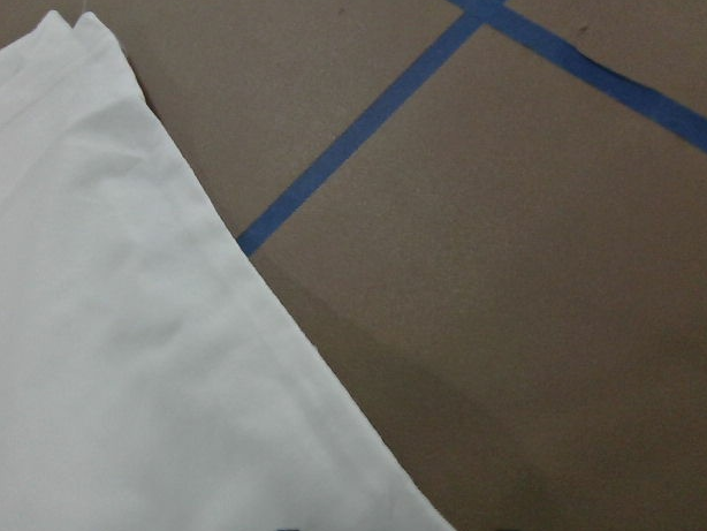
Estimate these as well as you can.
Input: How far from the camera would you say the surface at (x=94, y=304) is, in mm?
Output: The surface at (x=94, y=304) sits about 211 millimeters away.
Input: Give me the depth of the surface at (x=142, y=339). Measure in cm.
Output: Approximately 19.7 centimeters.
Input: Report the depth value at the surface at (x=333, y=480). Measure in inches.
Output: Approximately 6.3 inches.
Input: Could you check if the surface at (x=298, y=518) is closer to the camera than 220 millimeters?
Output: yes
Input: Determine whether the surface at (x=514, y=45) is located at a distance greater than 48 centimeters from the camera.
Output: no
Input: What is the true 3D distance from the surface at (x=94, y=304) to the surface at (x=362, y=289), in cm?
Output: Somewhere around 10.9 centimeters.
